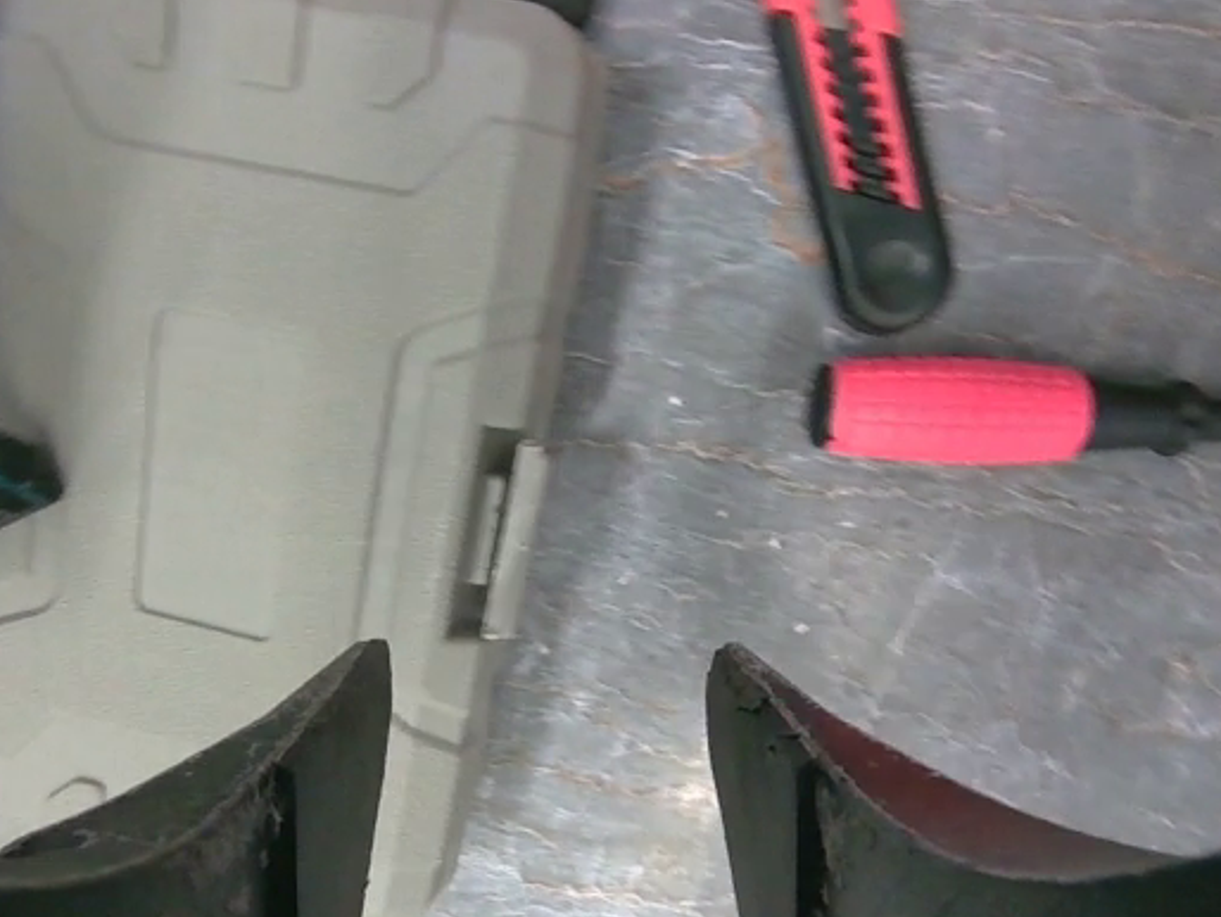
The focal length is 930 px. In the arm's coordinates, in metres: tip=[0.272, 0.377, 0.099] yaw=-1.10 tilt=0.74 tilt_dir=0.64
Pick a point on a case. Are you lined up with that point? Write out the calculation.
Case: at (279, 336)
Going straight down, the gripper lands at: (600, 571)
Offset right in the image ≈ -0.057 m
Offset up in the image ≈ 0.055 m
Image right, in the arm's axes = (cos(yaw), sin(yaw)) = (cos(-1.10), sin(-1.10)) = (0.454, -0.891)
Image up, in the arm's axes = (-sin(yaw), cos(yaw)) = (0.891, 0.454)
Move = offset right × image right + offset up × image up = -0.057 × (0.454, -0.891) + 0.055 × (0.891, 0.454) = (0.023, 0.076) m
Goal = tip + move = (0.272, 0.377) + (0.023, 0.076) = (0.295, 0.453) m
Distance to move = √(0.023² + 0.076²) = 0.079 m
Lined up (within 0.02 m)? 0.079 ≥ 0.02, so no
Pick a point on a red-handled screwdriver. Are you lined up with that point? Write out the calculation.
Red-handled screwdriver: at (956, 412)
Going straight down, the gripper lands at: (600, 571)
Offset right in the image ≈ 0.077 m
Offset up in the image ≈ 0.038 m
Image right, in the arm's axes = (cos(yaw), sin(yaw)) = (cos(-1.10), sin(-1.10)) = (0.454, -0.891)
Image up, in the arm's axes = (-sin(yaw), cos(yaw)) = (0.891, 0.454)
Move = offset right × image right + offset up × image up = 0.077 × (0.454, -0.891) + 0.038 × (0.891, 0.454) = (0.069, -0.051) m
Goal = tip + move = (0.272, 0.377) + (0.069, -0.051) = (0.341, 0.326) m
Distance to move = √(0.069² + (-0.051)²) = 0.086 m
Lined up (within 0.02 m)? 0.086 ≥ 0.02, so no
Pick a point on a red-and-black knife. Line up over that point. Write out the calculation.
Red-and-black knife: at (861, 162)
Going straight down, the gripper lands at: (600, 571)
Offset right in the image ≈ 0.057 m
Offset up in the image ≈ 0.089 m
Image right, in the arm's axes = (cos(yaw), sin(yaw)) = (cos(-1.10), sin(-1.10)) = (0.454, -0.891)
Image up, in the arm's axes = (-sin(yaw), cos(yaw)) = (0.891, 0.454)
Move = offset right × image right + offset up × image up = 0.057 × (0.454, -0.891) + 0.089 × (0.891, 0.454) = (0.105, -0.010) m
Goal = tip + move = (0.272, 0.377) + (0.105, -0.010) = (0.377, 0.367) m
Distance to move = √(0.105² + (-0.010)²) = 0.105 m
Lined up before moving (within 0.02 m)? 0.105 ≥ 0.02, so no
